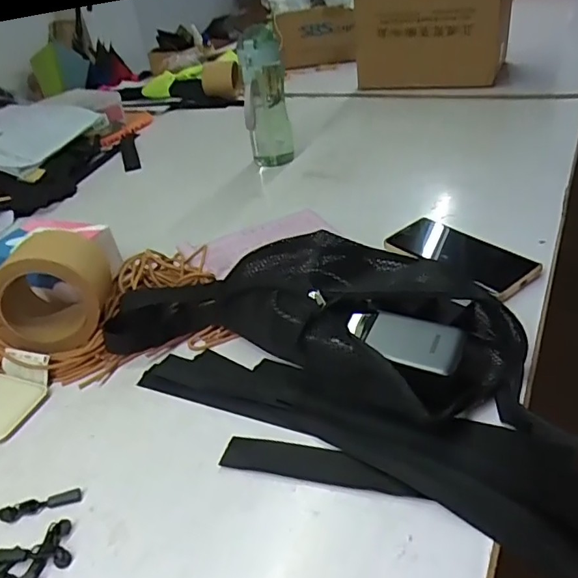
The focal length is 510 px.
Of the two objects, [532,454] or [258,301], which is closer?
[532,454]

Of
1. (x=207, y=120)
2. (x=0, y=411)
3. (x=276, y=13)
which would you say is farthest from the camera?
(x=276, y=13)

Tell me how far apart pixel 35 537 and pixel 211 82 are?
1030 mm

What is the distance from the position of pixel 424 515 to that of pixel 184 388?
23.1 centimetres

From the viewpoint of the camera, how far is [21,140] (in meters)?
0.94

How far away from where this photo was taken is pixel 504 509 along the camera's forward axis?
346 millimetres

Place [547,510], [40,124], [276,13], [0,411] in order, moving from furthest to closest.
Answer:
[276,13] > [40,124] > [0,411] > [547,510]

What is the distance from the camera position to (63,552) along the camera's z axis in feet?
1.17

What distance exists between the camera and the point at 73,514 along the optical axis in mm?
382

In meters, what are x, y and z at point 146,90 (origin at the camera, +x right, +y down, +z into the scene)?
(-0.356, -0.495, 1.279)

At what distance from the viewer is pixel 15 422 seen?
460mm

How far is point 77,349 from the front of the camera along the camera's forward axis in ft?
1.68

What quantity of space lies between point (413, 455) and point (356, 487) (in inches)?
1.91

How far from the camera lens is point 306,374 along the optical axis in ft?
1.49

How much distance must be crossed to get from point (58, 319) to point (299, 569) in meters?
0.35

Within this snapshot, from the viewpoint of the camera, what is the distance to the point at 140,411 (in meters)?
0.46

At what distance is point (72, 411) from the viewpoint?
0.47 m

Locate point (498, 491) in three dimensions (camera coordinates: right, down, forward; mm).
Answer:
(145, 140, 355)

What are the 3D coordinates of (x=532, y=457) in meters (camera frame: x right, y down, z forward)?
(0.176, 0.122, 0.371)

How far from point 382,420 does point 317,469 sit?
64 millimetres

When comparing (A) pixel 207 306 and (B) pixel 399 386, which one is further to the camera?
(A) pixel 207 306

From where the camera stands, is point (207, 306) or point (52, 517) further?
point (207, 306)

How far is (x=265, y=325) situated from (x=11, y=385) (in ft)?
0.82
